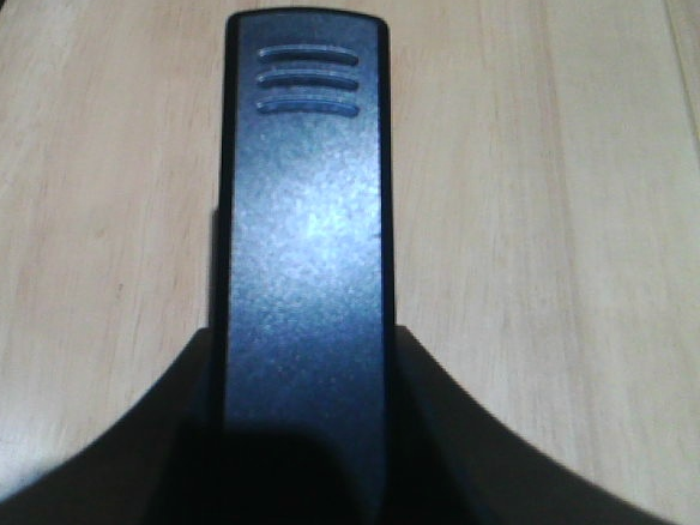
> on the wrist cam picture how far up or down is the stapler near (307, 198) from where the fingers aim
0.040 meters up
